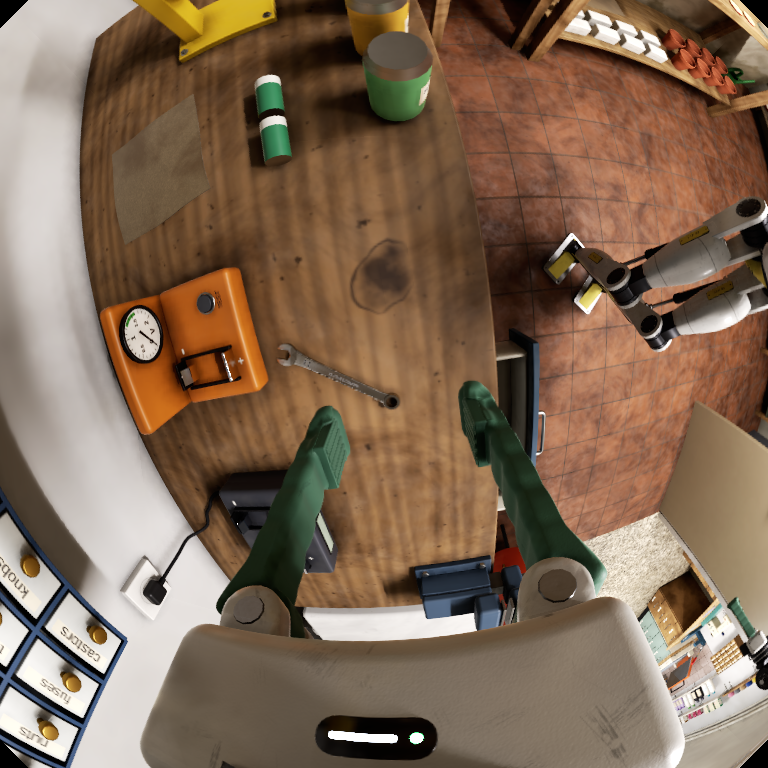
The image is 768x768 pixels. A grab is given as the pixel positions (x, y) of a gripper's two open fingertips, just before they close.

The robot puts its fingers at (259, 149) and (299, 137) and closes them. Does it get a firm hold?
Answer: Yes

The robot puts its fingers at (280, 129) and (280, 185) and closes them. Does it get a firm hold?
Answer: No

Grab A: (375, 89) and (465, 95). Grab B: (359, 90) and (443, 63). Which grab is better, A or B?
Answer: B

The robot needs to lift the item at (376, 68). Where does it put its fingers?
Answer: [[353, 71], [441, 72]]

